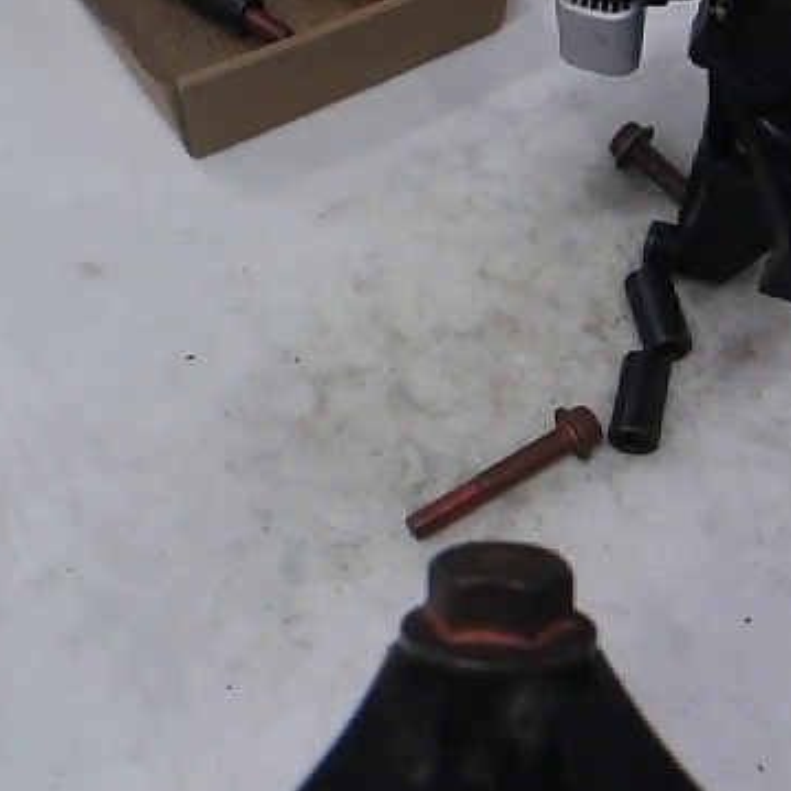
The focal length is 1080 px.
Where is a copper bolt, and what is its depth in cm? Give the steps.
Position in the image: (576, 435)
Edge pixels: (430, 536), (595, 419)
Size in the image = √((595 − 430)² + (536 − 419)²) = 202 px
Real size ≈ 7.0 cm
Depth = focal length × real size / size in the image = 1080 × 7.0 / 202 = 37.4 cm
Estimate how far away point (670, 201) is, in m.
0.441
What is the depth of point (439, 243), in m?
0.423
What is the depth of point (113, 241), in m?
0.411
